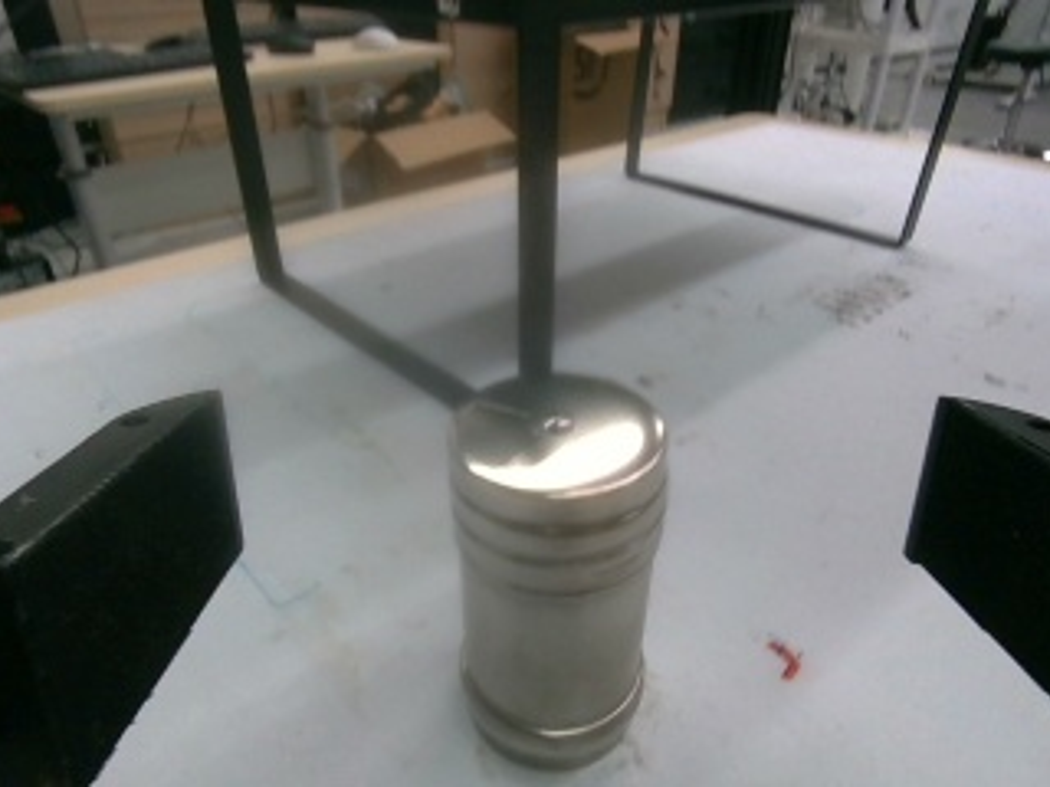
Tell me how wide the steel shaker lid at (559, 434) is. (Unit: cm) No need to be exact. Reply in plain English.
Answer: Side to side, the width of the steel shaker lid at (559, 434) is about 4 cm.
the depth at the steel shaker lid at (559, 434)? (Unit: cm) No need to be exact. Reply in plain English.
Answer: The distance from the camera to the steel shaker lid at (559, 434) is 13 cm.
